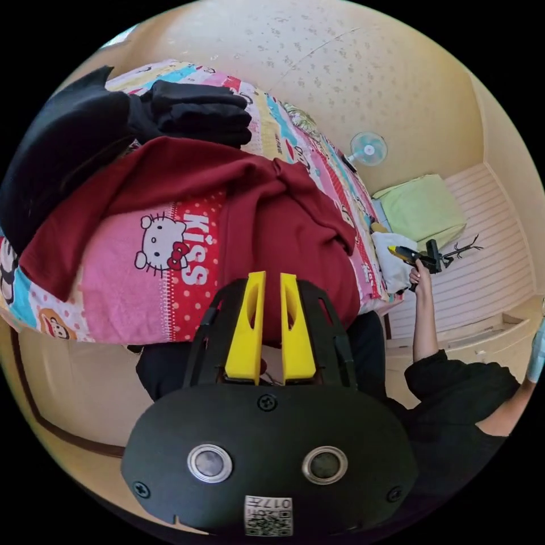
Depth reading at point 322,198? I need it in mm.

434mm

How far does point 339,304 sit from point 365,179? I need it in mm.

2006mm

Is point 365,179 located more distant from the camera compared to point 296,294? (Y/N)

Y

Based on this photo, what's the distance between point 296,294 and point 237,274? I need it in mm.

108mm

